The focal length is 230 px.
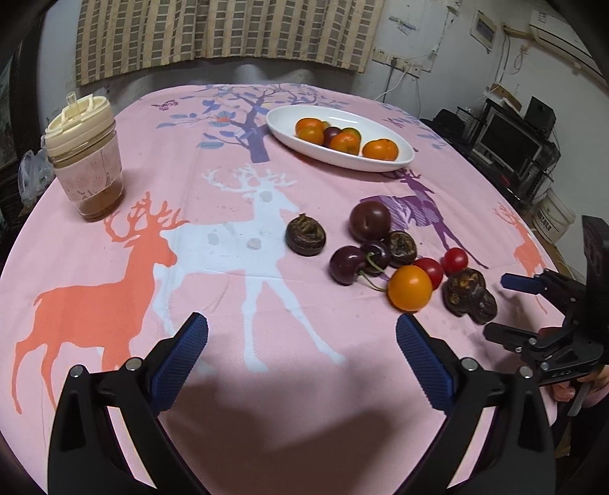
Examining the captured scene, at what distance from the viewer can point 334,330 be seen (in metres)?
0.156

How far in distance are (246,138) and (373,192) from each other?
0.207m

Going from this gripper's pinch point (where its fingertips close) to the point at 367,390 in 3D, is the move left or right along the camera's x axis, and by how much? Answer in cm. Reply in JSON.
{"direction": "right", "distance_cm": 4.3}

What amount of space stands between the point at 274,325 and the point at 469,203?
38.8 centimetres

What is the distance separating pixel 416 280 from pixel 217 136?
33.7cm

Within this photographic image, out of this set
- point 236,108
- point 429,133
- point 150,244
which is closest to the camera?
point 150,244

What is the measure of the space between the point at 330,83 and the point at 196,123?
95.3 centimetres

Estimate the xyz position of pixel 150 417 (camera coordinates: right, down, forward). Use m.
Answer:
(-0.041, 0.045, 0.041)

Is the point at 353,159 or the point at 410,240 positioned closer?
the point at 410,240

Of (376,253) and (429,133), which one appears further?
(429,133)

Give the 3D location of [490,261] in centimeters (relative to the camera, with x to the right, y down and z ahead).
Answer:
(25.6, 1.4, 24.0)

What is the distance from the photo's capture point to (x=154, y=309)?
5.45 inches

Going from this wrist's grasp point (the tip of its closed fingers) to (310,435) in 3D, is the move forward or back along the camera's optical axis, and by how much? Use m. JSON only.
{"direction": "back", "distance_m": 0.025}

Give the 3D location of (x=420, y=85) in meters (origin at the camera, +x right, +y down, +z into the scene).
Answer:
(0.716, -0.994, 1.016)

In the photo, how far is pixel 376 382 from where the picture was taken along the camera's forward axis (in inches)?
5.26

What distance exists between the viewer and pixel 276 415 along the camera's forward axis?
11.2cm

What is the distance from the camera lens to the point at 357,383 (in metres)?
0.132

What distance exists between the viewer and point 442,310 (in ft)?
0.585

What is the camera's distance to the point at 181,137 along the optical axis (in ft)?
0.990

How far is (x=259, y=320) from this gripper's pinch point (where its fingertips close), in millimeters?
37

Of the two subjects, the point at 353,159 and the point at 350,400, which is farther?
the point at 353,159

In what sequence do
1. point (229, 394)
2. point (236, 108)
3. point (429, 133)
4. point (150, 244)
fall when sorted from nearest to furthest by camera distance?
point (229, 394), point (150, 244), point (236, 108), point (429, 133)

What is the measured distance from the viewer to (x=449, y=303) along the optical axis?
17.6 centimetres

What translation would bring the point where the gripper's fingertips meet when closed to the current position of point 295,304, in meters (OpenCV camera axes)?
(-0.004, 0.004, 0.035)

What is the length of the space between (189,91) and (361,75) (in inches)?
36.58

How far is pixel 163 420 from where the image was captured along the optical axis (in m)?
0.093

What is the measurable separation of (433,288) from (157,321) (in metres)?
0.221
